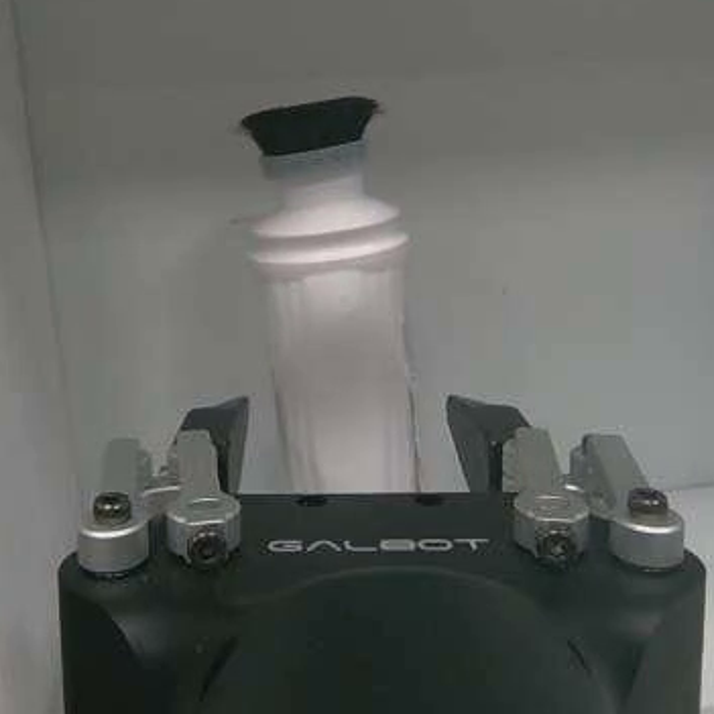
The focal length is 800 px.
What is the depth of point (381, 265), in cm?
18.3
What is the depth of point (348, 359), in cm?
18.4
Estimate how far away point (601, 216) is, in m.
0.250
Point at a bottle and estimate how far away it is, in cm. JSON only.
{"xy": [334, 310], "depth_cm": 18.2}
